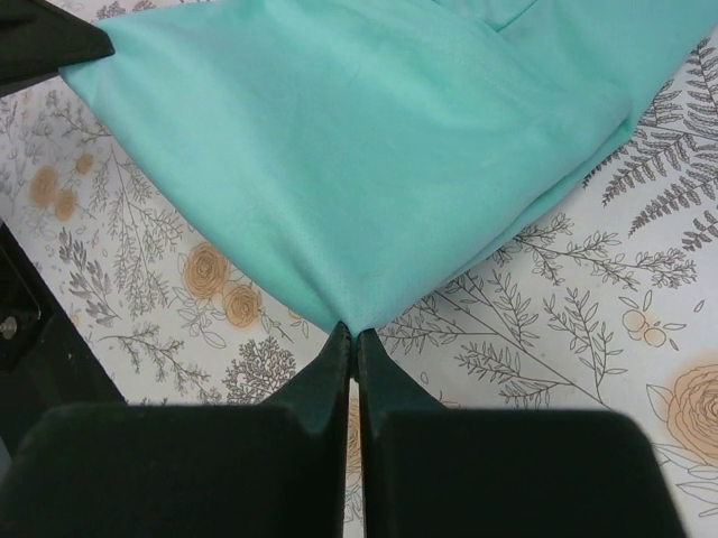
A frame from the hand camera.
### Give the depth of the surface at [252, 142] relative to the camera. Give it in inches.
7.3 inches

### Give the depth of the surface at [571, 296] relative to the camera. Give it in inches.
8.2 inches

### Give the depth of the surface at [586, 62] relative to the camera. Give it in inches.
8.2 inches

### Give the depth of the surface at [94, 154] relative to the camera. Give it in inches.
14.6 inches

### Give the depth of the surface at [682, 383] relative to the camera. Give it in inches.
7.3 inches

